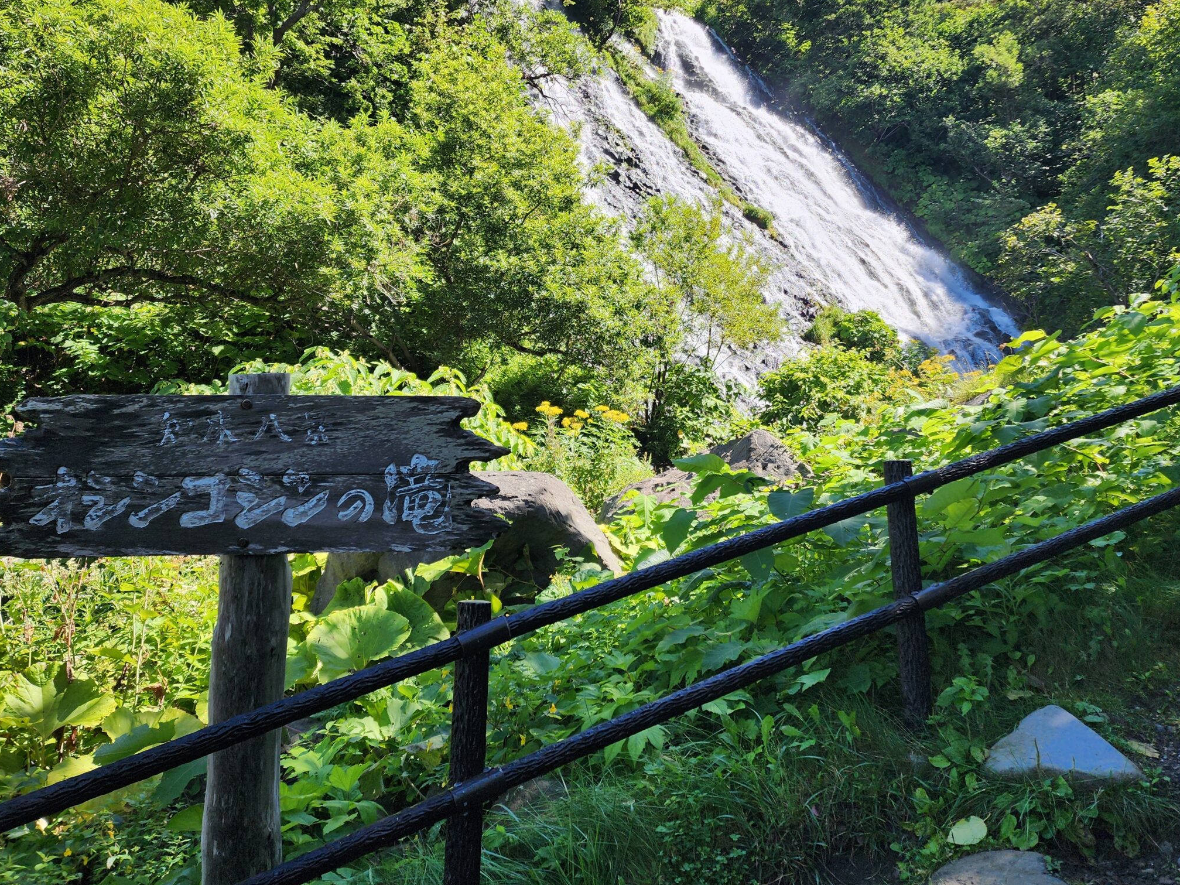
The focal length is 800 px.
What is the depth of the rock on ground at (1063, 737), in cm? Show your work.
Opposite edges: (984, 764), (1142, 774)
True span ≈ 40.1 cm
Span in pixels = √((1142 − 984)² + (774 − 764)²) = 158 px
Depth = focal length × true span ÷ span in pixels = 800 × 40.1 ÷ 158 = 203.0 cm
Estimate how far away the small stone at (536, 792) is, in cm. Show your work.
Opposite edges: (496, 805), (563, 782)
True span ≈ 21.8 cm
Span in pixels = √((563 − 496)² + (805 − 782)²) = 71 px
Depth = focal length × true span ÷ span in pixels = 800 × 21.8 ÷ 71 = 245.6 cm
